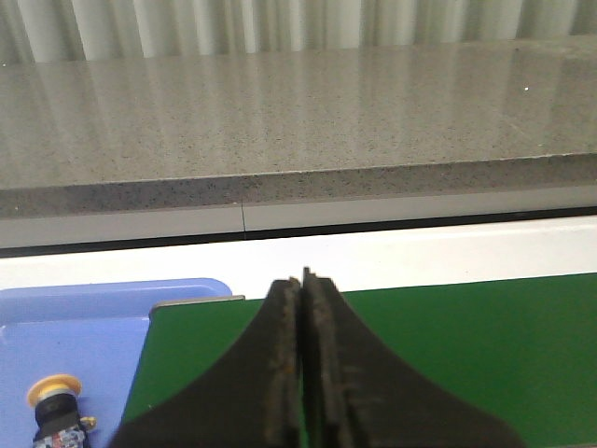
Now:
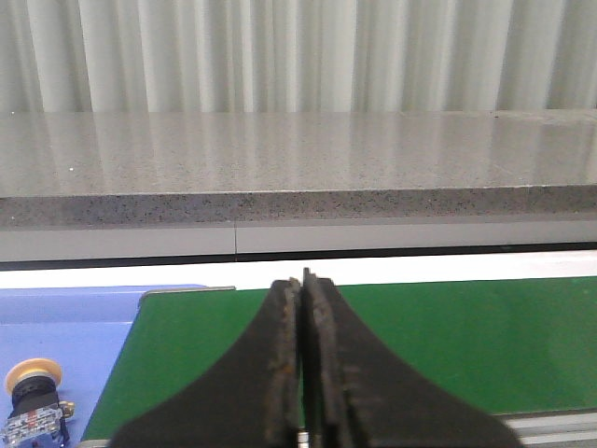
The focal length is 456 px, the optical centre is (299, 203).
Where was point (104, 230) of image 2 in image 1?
[110, 215]
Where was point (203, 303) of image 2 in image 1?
[213, 317]
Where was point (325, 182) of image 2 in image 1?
[332, 157]
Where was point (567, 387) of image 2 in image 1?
[575, 418]
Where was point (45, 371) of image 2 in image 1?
[65, 387]
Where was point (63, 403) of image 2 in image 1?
[84, 419]
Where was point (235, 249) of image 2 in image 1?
[243, 227]
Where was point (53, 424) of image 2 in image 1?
[76, 447]
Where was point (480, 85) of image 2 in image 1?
[501, 15]
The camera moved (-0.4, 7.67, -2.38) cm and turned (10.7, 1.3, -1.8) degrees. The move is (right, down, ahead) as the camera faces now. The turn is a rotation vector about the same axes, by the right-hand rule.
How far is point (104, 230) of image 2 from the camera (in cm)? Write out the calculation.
In image 1: (110, 215)
Lens distortion: small
Corrected for the turn = (110, 215) rotated by (-10.7, -1.3, 1.8) degrees = (92, 296)
Shift in y = 296 - 230 = 66 px
Pixels from centre = 296 - 203 = 93 px
Depth = (focal length × move down - pixels from centre × move ahead) / shift = (456 × 7.67 - 93 × (-2.38)) / 66 = (3497.52 - (-221.34)) / 66 = 3718.86 / 66 = 56.3 cm
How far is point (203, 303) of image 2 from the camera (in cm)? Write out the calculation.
In image 1: (213, 317)
Lens distortion: small
Corrected for the turn = (213, 317) rotated by (-10.7, -1.3, 1.8) degrees = (191, 411)
Shift in y = 411 - 303 = 108 px
Pixels from centre = 411 - 203 = 208 px
Depth = (focal length × move down - pixels from centre × move ahead) / shift = (456 × 7.67 - 208 × (-2.38)) / 108 = (3497.52 - (-495.04)) / 108 = 3992.56 / 108 = 37.0 cm
